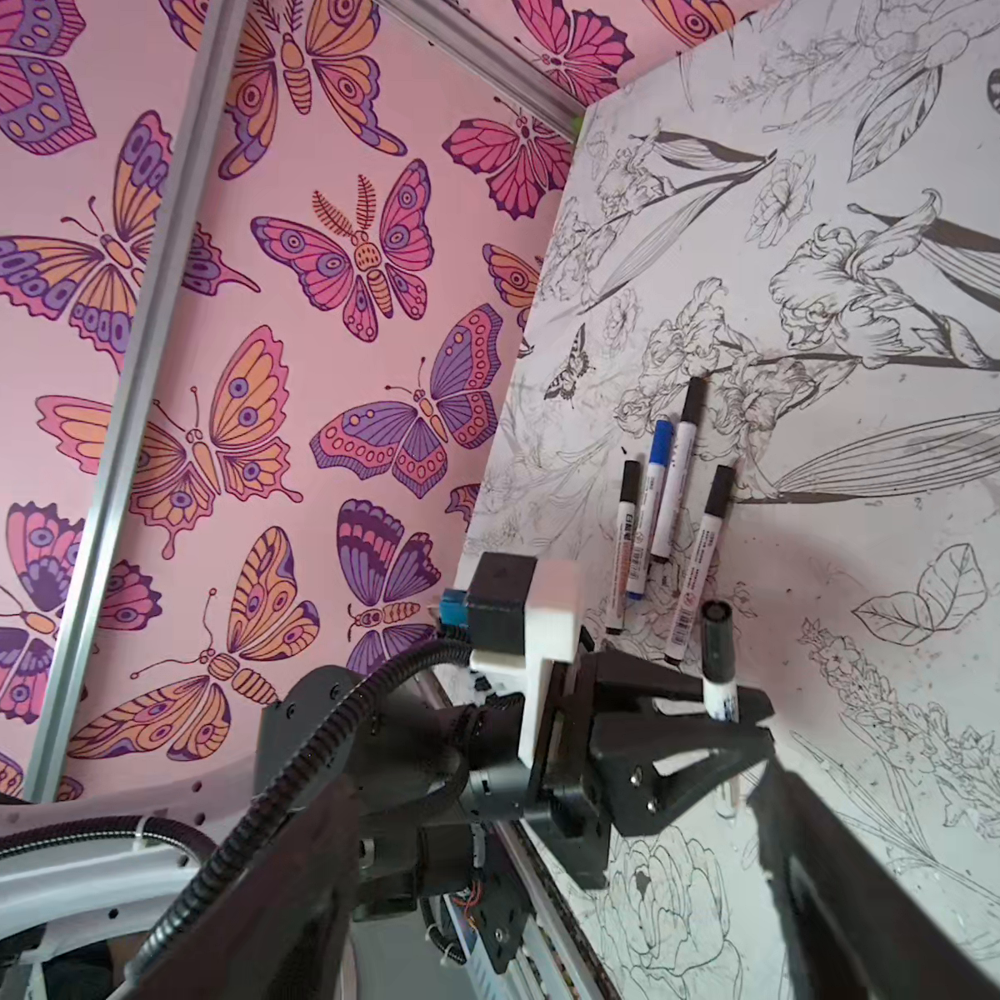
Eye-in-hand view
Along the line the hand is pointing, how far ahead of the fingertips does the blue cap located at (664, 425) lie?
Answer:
365 millimetres.
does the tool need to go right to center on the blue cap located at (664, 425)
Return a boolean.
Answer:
True
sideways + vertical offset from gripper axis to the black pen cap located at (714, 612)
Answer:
Right by 66 millimetres, then down by 59 millimetres.
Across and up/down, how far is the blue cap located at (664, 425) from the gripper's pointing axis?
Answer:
Right by 91 millimetres, then down by 76 millimetres.
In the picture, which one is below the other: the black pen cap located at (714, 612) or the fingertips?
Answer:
The fingertips.
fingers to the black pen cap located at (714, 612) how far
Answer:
150 millimetres.
